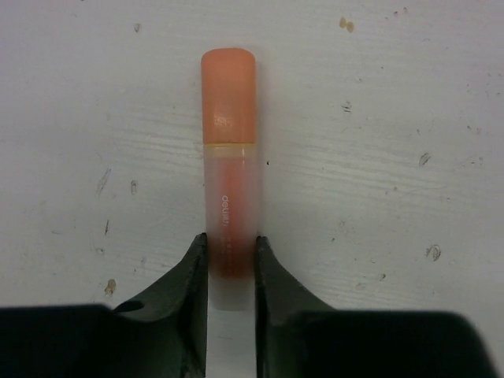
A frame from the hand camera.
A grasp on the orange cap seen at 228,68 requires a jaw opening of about 2.3 centimetres.
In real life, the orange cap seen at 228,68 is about 4.0 centimetres long.
